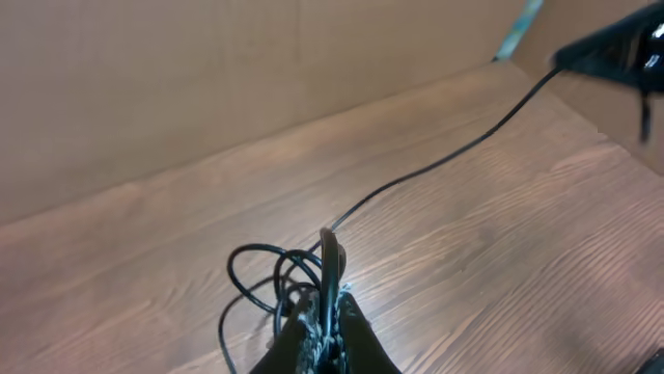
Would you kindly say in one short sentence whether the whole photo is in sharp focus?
No, parts of it look soft and blurry, including the dark object at the upper right.

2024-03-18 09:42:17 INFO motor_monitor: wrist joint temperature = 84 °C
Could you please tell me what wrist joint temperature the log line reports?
It reports 84 °C.

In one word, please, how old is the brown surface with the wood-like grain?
Unknown

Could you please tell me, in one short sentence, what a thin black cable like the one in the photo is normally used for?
A cable like that is normally used to carry electrical power or signals between devices.

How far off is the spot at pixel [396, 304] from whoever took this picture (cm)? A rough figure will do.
59

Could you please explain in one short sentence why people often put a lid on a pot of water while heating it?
A lid keeps heat in, so the water boils sooner.

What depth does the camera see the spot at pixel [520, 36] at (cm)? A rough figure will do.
102

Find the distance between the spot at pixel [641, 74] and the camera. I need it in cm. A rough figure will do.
25

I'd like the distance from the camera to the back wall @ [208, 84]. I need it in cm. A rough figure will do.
61

